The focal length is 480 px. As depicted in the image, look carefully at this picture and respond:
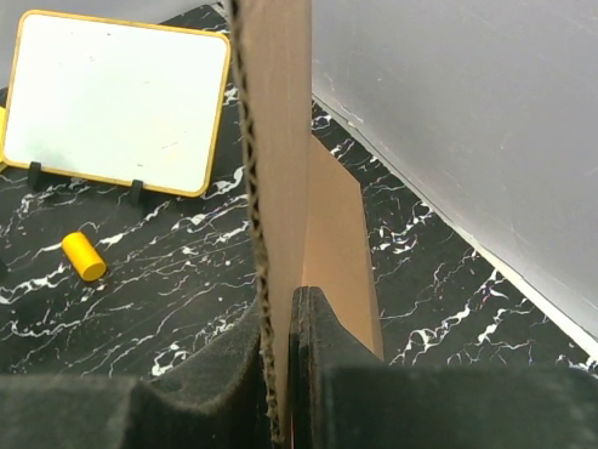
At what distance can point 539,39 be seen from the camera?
0.418 m

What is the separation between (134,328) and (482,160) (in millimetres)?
443

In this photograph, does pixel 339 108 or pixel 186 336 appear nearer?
pixel 186 336

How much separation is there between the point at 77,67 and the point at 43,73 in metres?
0.050

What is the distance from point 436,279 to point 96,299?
40.4 centimetres

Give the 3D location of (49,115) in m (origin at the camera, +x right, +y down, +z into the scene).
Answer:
(-0.335, -0.145, 0.655)

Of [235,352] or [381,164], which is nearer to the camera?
[235,352]

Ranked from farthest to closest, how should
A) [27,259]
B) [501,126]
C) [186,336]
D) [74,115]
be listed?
[74,115], [27,259], [186,336], [501,126]

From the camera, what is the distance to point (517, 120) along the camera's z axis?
47.9 cm

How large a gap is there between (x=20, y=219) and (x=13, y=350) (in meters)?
0.187

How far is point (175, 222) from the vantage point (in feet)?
2.055

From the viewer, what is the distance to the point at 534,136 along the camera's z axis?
1.544ft

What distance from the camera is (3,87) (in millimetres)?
823

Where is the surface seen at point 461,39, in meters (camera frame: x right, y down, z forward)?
(0.167, -0.190, 0.489)

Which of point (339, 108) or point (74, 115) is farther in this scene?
point (339, 108)

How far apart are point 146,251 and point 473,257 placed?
407mm

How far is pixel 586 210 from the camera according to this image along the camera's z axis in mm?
462

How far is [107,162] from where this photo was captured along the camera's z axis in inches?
25.14

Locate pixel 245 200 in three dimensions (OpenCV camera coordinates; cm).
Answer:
(-7.1, -3.1, 64.3)

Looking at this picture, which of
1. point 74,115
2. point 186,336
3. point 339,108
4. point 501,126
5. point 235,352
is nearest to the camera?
point 235,352

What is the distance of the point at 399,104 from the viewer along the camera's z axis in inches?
24.40

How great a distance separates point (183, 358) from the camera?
522mm

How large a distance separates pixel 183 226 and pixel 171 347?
163mm
